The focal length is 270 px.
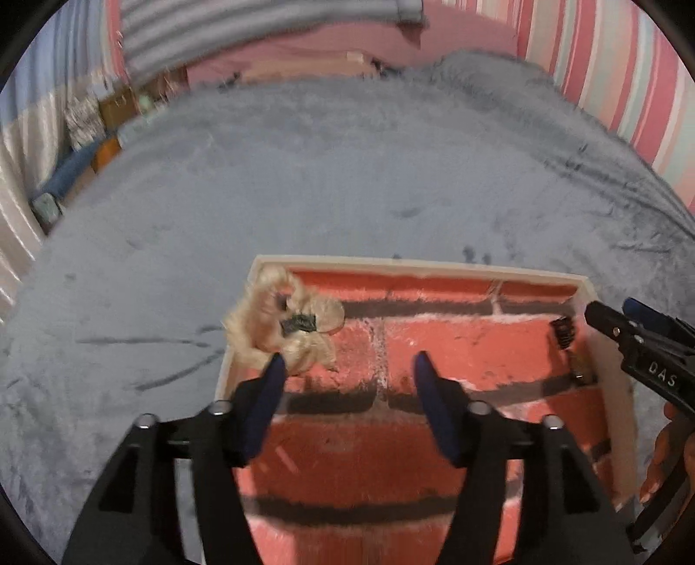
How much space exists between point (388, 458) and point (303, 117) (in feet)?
2.077

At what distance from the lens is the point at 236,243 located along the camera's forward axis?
262 millimetres

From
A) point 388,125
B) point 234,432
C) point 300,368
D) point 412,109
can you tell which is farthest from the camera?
point 412,109

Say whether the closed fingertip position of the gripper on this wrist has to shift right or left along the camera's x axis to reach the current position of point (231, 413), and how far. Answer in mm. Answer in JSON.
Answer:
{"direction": "left", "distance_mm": 38}

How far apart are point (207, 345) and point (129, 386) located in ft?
0.290

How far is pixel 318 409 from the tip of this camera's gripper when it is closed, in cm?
6.3

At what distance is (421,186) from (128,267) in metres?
0.388

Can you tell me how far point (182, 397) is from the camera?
0.529 ft

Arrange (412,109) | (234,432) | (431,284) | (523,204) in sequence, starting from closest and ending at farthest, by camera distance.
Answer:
(234,432) < (431,284) < (523,204) < (412,109)

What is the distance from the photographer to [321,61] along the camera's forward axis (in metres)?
0.983

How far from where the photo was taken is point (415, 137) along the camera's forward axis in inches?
17.69

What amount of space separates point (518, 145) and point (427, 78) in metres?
0.805

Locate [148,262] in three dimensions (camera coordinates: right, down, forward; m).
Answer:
(-0.230, -0.026, 0.245)

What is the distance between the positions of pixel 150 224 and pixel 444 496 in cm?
42.9

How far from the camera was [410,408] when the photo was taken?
0.544 feet

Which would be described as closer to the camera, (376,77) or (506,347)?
(506,347)

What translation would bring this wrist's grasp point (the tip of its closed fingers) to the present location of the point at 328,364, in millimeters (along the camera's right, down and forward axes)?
(-14, 21, 54)

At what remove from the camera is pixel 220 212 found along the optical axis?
0.296 meters

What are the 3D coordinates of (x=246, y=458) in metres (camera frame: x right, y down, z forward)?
(-0.030, 0.051, 0.063)

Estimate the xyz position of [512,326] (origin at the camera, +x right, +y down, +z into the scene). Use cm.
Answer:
(14.8, 3.7, 20.6)

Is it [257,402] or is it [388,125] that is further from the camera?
[388,125]

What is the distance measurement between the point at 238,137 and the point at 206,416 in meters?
0.547

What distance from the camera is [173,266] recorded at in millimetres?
241

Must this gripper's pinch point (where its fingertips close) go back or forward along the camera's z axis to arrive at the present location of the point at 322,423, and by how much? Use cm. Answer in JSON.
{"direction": "forward", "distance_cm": 2.8}

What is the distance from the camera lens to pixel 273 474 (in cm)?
13.5

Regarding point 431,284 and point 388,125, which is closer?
point 431,284

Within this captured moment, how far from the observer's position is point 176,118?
64.5 centimetres
